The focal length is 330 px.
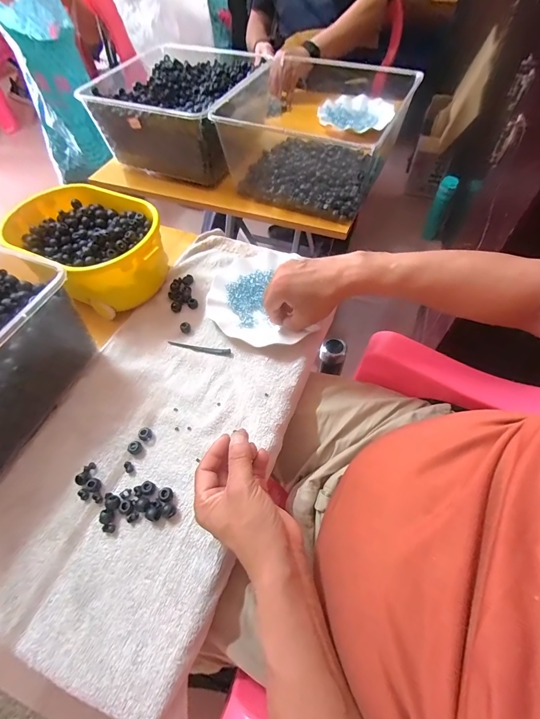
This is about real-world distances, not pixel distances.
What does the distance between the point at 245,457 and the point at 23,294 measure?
0.317 metres

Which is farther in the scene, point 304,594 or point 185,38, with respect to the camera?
point 185,38

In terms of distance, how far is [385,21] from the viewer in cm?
96.3

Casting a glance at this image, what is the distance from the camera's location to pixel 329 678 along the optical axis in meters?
0.228

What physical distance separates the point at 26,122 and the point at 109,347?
235.4 cm

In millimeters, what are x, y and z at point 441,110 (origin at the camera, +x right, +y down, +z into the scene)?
(713, -1030, 1428)

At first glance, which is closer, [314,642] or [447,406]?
[314,642]

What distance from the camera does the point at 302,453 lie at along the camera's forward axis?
0.464m

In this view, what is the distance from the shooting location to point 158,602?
302mm

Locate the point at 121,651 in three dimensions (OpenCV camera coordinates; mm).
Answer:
(-136, 269, 283)

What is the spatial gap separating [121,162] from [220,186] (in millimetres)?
258

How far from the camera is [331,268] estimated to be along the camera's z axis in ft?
1.331

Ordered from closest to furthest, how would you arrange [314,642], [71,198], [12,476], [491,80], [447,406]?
[314,642]
[12,476]
[447,406]
[71,198]
[491,80]

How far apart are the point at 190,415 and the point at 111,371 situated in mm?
135

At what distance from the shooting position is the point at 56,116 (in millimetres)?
1266

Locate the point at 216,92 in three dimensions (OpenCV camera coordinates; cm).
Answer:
(-11.5, -56.8, 73.4)

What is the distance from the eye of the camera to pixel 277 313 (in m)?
0.451

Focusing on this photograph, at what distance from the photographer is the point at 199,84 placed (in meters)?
0.751

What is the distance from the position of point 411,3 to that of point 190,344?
163.2cm

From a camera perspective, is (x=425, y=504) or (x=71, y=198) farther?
(x=71, y=198)

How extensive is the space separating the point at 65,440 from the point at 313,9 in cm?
139.8

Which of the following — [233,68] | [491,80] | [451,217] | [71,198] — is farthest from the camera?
[451,217]

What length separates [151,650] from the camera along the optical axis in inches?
11.05
